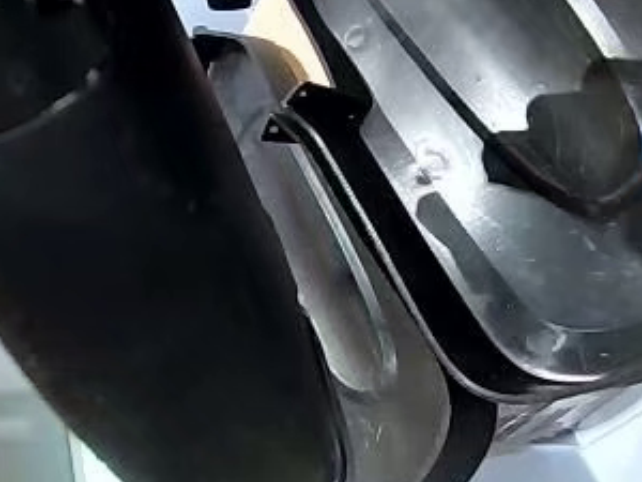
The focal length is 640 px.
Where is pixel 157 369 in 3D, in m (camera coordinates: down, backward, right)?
(0.014, -0.072, -0.019)

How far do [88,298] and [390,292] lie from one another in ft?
0.684

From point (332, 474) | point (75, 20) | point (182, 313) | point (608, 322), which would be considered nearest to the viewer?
point (75, 20)

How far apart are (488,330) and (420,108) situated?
95mm

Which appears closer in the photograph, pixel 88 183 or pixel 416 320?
pixel 88 183

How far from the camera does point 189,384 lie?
2.97 inches

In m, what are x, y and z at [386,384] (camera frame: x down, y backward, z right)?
(0.055, -0.266, 0.024)

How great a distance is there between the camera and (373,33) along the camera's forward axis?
0.295 metres

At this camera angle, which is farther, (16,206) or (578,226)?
(578,226)

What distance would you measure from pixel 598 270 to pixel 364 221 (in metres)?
0.086

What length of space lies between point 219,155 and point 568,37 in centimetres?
20.0

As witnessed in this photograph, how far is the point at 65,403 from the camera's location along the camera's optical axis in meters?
0.073

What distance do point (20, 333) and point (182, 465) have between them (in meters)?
0.030

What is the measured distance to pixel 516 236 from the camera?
249 mm

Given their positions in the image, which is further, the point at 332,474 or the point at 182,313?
the point at 332,474

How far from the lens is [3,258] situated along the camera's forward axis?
59mm

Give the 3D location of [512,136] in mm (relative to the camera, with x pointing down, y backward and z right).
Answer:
(-40, -248, 70)

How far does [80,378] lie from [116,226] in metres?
0.020

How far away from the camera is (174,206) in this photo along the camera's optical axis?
0.062 meters

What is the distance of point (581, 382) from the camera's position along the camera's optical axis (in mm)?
228

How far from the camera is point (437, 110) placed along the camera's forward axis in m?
0.271

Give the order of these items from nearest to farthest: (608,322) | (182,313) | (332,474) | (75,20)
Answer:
(75,20) → (182,313) → (332,474) → (608,322)

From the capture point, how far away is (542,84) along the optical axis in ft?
0.782
